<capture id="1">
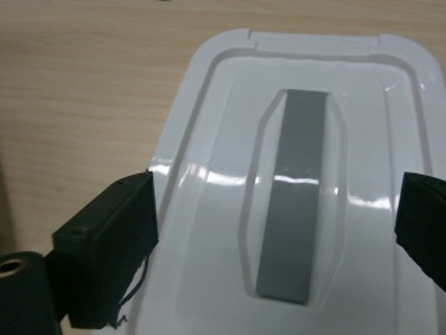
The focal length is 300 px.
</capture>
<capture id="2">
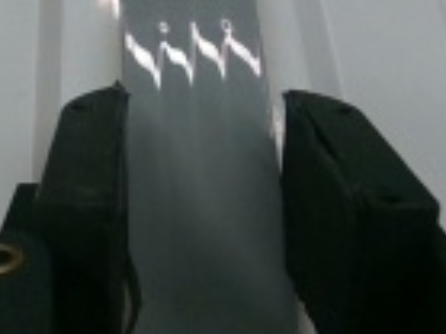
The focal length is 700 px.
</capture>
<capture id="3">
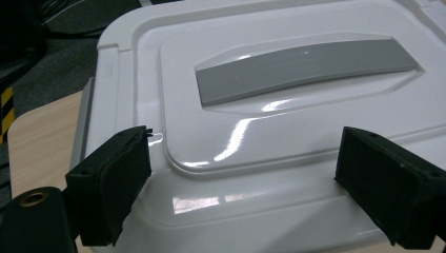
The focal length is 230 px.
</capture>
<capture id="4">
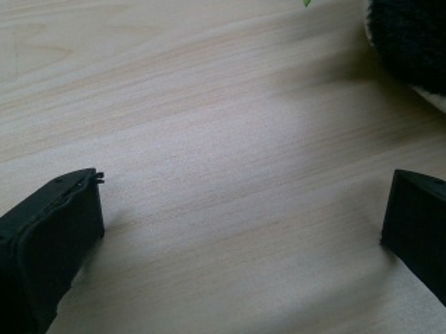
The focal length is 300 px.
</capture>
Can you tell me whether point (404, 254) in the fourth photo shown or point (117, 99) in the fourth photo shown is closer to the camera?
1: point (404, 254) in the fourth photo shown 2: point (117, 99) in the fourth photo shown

1

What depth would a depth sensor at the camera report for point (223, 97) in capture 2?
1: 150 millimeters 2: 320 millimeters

1

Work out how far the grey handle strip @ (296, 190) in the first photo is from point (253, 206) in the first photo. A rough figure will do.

25 millimeters

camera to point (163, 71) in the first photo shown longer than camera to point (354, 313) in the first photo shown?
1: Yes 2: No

1

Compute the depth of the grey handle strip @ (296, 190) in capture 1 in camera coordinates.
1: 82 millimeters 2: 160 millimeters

2

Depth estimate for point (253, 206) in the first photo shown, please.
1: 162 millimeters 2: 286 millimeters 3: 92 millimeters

1

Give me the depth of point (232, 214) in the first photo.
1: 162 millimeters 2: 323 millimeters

1

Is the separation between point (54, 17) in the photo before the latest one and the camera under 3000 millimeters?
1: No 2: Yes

2

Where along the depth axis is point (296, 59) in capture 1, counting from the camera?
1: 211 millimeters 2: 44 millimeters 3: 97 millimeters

1

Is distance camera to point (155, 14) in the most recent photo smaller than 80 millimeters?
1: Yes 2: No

2

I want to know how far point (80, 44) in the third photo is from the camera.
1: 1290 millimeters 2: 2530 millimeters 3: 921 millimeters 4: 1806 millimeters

1

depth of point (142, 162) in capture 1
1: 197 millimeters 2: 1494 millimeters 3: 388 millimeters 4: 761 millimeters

1

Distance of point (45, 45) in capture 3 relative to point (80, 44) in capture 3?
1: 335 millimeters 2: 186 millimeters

2

